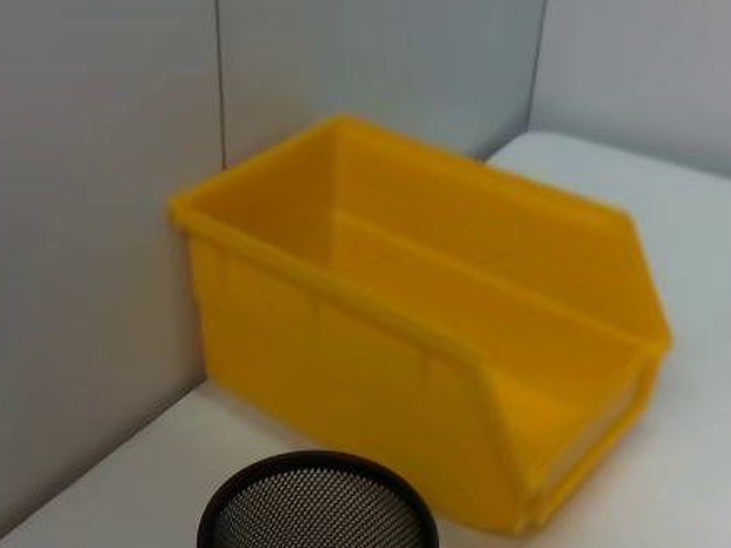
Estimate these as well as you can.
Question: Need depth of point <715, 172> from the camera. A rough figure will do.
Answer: 824 millimetres

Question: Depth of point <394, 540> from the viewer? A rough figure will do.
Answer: 381 millimetres

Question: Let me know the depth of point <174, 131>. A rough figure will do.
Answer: 492 millimetres

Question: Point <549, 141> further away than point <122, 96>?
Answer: yes

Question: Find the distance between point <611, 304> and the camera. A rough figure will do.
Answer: 524 millimetres

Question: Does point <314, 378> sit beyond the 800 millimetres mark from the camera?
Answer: no

